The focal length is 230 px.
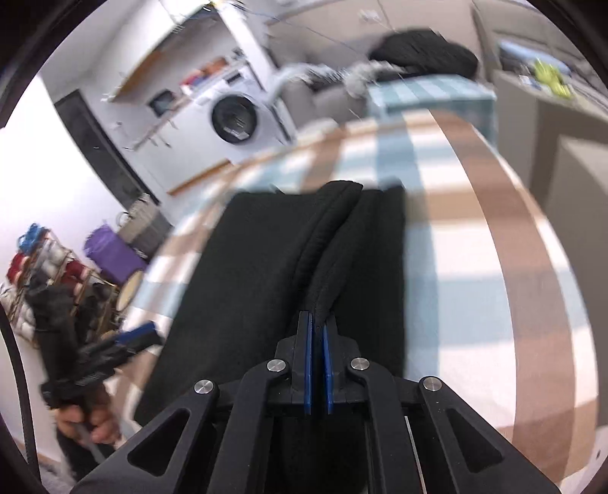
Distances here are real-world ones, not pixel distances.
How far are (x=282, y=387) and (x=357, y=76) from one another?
1805 mm

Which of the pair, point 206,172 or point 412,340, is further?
point 206,172

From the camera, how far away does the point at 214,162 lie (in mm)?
2485

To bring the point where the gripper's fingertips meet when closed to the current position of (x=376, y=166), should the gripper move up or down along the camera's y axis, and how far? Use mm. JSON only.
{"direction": "up", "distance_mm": 189}

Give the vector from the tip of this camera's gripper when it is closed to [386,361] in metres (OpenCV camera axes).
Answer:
(0.050, 0.032, 0.015)

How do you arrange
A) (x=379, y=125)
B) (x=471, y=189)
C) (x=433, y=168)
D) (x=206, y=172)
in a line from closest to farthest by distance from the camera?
(x=471, y=189) → (x=433, y=168) → (x=379, y=125) → (x=206, y=172)

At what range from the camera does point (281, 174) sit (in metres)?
0.44

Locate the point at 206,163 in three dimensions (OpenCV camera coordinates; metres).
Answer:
(-1.330, -1.234, 2.521)

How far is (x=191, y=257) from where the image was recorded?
391 millimetres

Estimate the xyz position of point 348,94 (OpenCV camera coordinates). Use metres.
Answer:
(0.269, -1.252, 1.396)

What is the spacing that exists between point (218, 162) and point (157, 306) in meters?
2.65

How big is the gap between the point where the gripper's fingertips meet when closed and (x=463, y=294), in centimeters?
13.7

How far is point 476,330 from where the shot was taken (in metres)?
0.15

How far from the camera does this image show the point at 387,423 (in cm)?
4.7

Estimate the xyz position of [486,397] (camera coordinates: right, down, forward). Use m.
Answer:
(0.127, 0.098, 0.110)

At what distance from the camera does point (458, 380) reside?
0.13m

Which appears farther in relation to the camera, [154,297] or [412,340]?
[154,297]

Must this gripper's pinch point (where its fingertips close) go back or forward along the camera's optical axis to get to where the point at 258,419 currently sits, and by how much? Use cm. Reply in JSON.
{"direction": "back", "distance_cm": 8.0}

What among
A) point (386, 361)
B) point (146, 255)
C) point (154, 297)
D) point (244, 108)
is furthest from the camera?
point (244, 108)

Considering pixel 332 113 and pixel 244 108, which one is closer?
pixel 332 113

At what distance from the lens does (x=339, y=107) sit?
4.923ft

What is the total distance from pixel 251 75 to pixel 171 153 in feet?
5.27

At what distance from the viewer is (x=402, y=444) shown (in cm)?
3.9

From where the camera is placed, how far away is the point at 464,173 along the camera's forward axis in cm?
25.4

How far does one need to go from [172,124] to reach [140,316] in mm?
2905

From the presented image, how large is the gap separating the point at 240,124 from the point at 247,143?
0.809ft

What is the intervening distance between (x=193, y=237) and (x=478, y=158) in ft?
1.78
